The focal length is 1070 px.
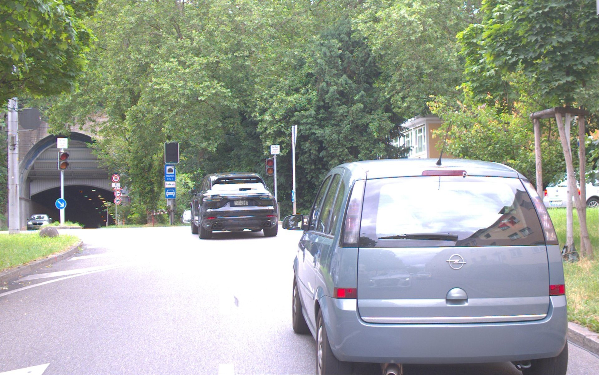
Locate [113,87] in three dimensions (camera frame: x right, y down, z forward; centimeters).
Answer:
(-1091, -567, 6331)

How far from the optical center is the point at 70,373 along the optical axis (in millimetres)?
8133

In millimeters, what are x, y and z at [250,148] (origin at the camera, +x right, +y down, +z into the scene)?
(-2315, -1754, 53255)

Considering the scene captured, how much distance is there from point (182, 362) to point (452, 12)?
1475 inches

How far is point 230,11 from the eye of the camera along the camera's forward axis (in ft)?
160

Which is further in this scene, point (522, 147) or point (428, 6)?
point (428, 6)

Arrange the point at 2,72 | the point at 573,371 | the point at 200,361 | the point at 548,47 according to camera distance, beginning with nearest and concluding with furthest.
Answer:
the point at 573,371, the point at 200,361, the point at 548,47, the point at 2,72

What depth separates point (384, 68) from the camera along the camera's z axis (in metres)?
49.0

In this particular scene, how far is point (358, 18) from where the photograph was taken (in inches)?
1976

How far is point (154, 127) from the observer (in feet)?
191

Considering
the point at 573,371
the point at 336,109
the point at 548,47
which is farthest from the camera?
the point at 336,109

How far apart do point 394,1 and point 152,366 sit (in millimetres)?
41595

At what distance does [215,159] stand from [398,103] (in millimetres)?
10944

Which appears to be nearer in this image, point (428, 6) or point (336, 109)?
point (428, 6)

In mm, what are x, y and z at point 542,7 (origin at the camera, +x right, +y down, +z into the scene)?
(3316, -2378, 14497)

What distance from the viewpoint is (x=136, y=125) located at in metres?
65.8

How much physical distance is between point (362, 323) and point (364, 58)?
43.4 metres

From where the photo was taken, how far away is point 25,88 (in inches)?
947

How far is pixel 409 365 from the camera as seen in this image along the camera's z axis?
20.0 ft

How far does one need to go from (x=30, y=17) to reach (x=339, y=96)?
33632mm

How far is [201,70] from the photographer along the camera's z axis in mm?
48374

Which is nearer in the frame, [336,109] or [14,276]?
[14,276]

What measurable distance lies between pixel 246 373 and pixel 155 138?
1953 inches
